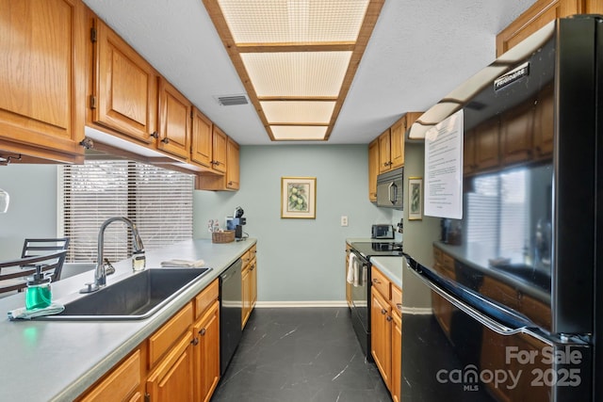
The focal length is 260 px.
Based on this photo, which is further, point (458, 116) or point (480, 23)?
point (480, 23)

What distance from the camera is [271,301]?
11.3 feet

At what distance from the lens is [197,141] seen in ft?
7.01

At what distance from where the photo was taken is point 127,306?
1.55 metres

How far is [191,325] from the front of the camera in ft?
4.68

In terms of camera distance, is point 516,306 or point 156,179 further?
point 156,179

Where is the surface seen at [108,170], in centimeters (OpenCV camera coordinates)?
(-237, -37, 317)

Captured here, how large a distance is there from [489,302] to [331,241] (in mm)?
2878

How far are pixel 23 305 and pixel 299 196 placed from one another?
2.69 metres

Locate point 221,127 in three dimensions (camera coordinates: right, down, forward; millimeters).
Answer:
(-824, -760, 2662)

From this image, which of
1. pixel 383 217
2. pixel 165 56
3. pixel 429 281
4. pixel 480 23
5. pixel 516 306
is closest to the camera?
pixel 516 306

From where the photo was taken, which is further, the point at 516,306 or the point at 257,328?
the point at 257,328

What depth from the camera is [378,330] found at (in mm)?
2006

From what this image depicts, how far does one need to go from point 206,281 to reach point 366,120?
1916 millimetres

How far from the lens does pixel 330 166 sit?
3510 mm

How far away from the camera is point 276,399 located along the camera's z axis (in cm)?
183

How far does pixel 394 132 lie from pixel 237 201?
7.03 ft

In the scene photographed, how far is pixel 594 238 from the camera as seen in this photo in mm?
478

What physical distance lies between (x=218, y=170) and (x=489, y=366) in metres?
2.56

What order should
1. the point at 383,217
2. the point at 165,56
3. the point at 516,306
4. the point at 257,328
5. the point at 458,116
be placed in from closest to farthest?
the point at 516,306
the point at 458,116
the point at 165,56
the point at 257,328
the point at 383,217

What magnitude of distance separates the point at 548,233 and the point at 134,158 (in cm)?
219

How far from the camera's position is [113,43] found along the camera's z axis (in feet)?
3.83

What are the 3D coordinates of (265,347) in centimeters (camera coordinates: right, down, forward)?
(-34, 139, 244)
